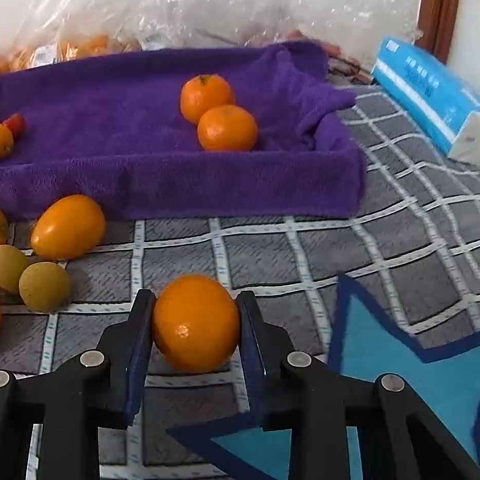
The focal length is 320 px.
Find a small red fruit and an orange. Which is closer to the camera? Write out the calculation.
Small red fruit: pixel (15, 121), depth: about 23.6 cm
Orange: pixel (196, 327), depth: about 9.5 cm
Depths: 9.5 < 23.6
Closer to the camera: orange
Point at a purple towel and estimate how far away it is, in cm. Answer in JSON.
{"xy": [108, 133], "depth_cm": 24.1}
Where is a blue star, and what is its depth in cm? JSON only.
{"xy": [233, 447], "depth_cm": 9.1}
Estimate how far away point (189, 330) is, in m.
0.095
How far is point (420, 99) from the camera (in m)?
0.233
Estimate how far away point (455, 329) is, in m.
0.110
